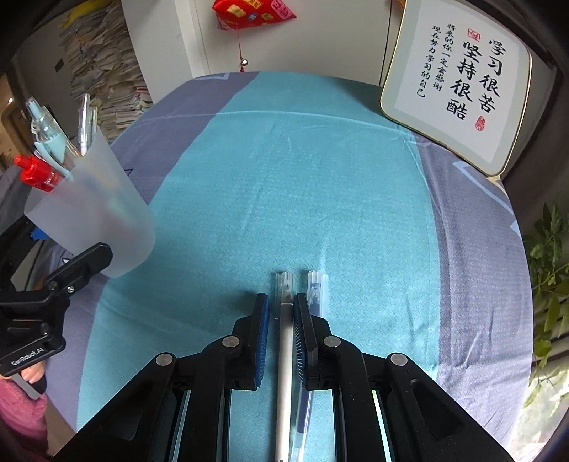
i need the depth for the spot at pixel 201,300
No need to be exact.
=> 0.13 m.
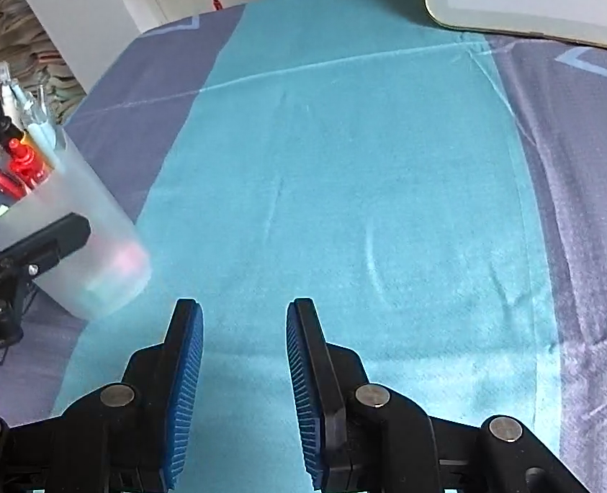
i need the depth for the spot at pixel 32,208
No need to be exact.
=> 0.18 m.
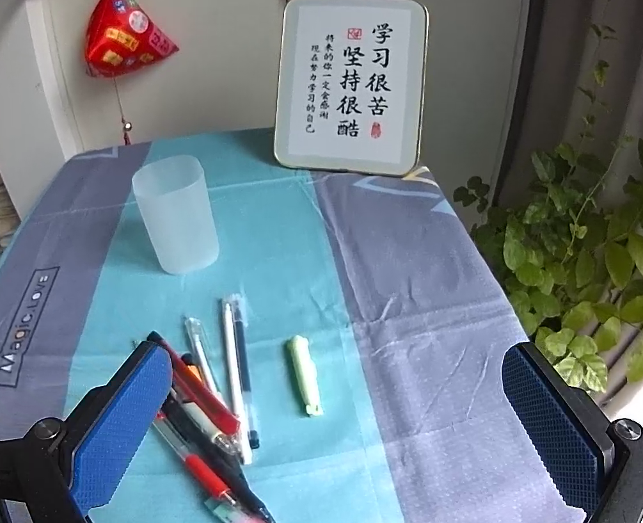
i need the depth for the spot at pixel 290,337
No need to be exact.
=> 0.32 m.
